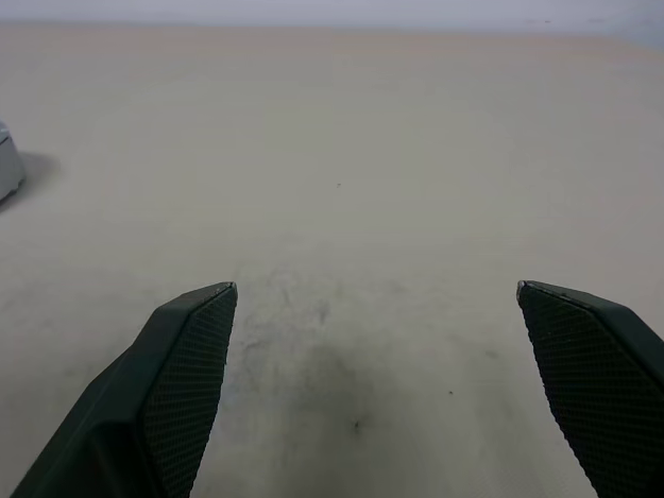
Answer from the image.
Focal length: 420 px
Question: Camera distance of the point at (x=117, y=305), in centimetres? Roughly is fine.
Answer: 16 cm

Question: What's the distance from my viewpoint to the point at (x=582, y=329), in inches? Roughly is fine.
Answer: 3 in

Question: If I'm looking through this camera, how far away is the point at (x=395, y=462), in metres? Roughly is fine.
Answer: 0.12 m

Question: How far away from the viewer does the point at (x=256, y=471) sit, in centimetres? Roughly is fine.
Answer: 12 cm

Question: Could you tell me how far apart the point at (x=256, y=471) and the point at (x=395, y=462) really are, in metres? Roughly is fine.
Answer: 0.04 m

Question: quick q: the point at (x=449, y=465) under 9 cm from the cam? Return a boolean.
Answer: false

